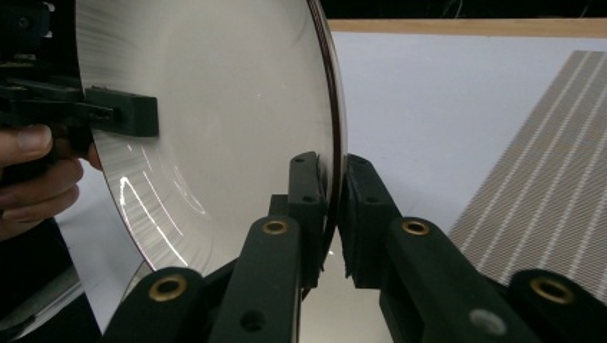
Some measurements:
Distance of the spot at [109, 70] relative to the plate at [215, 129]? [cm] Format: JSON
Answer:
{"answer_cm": 7.9}
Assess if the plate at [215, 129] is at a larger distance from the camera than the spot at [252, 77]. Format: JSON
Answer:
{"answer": true}
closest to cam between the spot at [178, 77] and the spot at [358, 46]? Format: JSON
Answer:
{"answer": "spot at [178, 77]"}
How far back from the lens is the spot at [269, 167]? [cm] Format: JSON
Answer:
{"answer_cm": 13.7}
